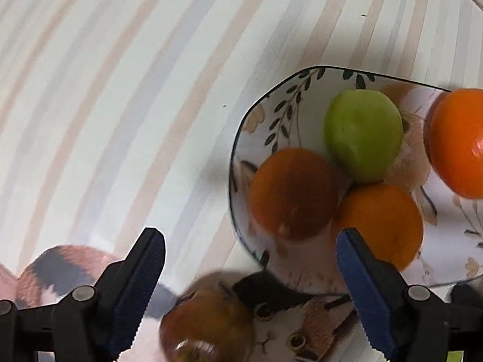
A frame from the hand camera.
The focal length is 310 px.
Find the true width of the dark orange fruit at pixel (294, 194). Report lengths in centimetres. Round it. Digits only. 5
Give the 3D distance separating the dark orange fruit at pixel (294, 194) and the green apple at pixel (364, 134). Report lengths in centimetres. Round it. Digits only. 5
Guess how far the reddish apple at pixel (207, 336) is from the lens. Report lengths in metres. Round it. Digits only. 0.15
